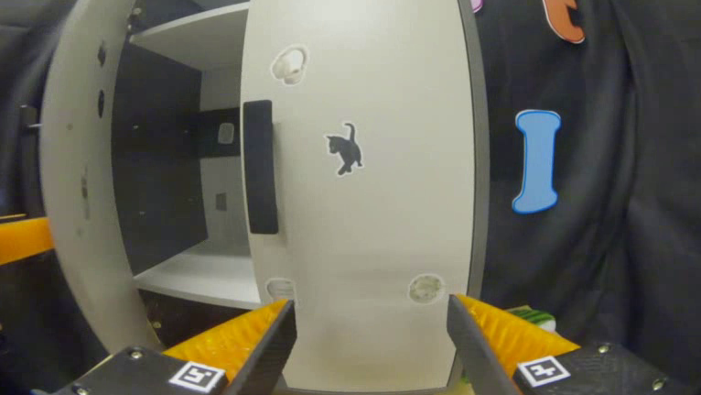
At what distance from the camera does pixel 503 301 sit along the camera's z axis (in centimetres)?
77.6

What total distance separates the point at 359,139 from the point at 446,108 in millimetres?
98

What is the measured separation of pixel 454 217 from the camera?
0.297 metres

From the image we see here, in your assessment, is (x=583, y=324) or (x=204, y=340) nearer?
(x=204, y=340)

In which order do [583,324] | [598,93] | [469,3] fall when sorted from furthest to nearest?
[583,324] > [598,93] > [469,3]

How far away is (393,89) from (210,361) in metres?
0.291

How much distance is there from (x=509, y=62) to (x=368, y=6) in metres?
0.552

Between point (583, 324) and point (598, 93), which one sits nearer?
point (598, 93)

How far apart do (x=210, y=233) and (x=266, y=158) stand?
1.670 ft

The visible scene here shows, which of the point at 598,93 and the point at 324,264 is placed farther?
the point at 598,93

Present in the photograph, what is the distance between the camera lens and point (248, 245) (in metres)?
0.629

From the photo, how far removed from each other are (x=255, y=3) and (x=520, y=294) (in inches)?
40.39

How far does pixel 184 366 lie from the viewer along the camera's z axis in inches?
2.81

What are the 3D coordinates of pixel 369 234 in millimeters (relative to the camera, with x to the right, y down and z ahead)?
(20, 44, 307)

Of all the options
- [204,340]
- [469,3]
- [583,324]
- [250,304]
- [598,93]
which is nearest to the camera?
[204,340]

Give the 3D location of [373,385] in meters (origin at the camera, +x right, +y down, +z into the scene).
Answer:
(0.030, 0.326, 0.360)

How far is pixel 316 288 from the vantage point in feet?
1.067

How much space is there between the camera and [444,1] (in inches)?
9.89

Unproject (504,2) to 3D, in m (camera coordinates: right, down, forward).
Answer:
(0.427, -0.617, 0.559)

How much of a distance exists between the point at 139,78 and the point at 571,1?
1.187 meters

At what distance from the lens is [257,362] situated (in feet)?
0.293

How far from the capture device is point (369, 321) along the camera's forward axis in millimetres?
330

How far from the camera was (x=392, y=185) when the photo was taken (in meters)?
0.296
